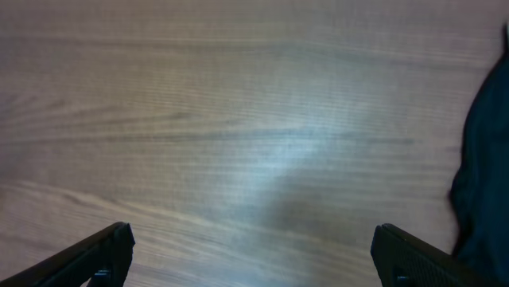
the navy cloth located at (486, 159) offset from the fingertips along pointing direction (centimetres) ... 15.3
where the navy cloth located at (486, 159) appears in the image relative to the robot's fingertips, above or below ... above
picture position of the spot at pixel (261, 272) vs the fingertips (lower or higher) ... lower
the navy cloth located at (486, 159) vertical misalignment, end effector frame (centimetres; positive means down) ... 5.0
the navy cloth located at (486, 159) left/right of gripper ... right
